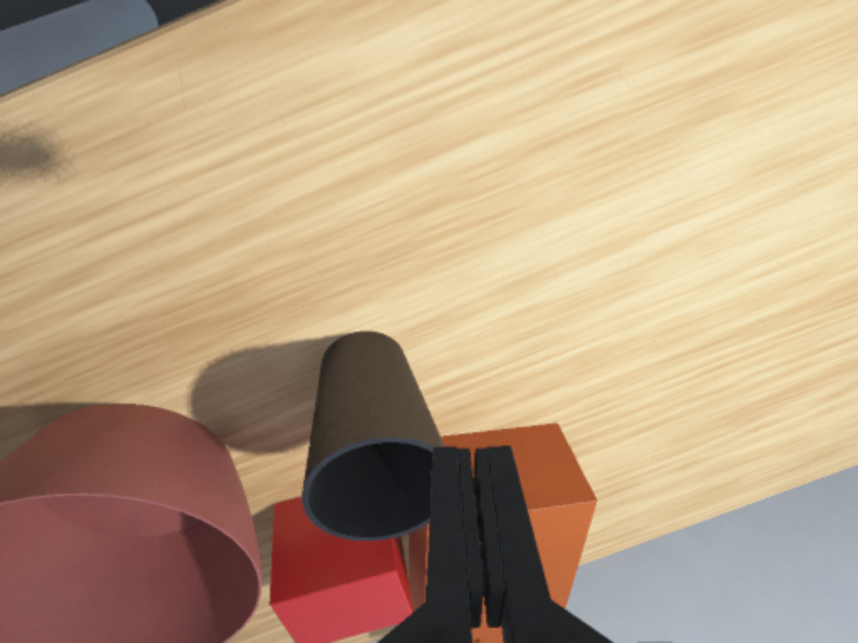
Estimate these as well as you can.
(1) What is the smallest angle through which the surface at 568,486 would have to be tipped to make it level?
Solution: 90°.
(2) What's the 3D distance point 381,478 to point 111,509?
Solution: 19.8 cm.
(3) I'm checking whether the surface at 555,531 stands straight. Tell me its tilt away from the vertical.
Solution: 90°.
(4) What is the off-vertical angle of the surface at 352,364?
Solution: 7°.
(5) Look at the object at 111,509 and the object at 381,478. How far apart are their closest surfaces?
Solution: 4.8 cm.
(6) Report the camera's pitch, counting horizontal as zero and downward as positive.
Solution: 54°.
